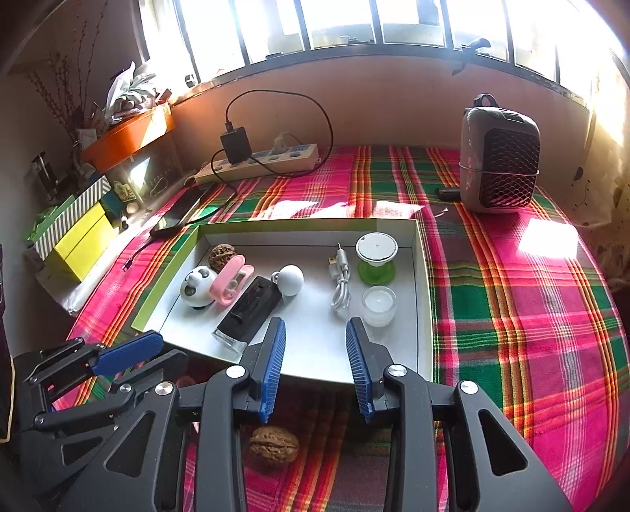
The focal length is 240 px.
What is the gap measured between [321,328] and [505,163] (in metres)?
0.262

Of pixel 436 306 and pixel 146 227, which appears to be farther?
pixel 146 227

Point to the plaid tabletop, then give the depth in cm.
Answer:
(512, 299), 16.3 cm

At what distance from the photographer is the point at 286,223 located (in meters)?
0.238

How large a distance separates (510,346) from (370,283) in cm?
13.6

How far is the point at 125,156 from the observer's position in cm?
36.5

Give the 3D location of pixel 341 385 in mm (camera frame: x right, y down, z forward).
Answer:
(16, 68, 124)

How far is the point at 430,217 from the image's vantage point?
0.257 metres

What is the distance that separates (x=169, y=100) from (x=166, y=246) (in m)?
0.417

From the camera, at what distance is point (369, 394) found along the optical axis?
71mm

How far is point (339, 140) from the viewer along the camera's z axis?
1.520 ft

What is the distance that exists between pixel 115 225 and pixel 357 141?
617 mm

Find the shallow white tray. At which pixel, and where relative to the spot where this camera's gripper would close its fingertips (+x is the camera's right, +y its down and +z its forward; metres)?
(423,284), offset (0.080, -0.022, 0.036)

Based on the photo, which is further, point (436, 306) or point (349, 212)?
point (349, 212)

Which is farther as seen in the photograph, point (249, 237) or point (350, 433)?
point (249, 237)

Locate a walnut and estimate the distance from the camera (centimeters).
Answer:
[221,255], 23.1 centimeters

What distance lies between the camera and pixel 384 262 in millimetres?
183

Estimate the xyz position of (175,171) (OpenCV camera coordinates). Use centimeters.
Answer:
(-36.8, -24.6, 53.6)

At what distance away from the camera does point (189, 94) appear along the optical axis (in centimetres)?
43.8

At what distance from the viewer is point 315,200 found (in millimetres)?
323
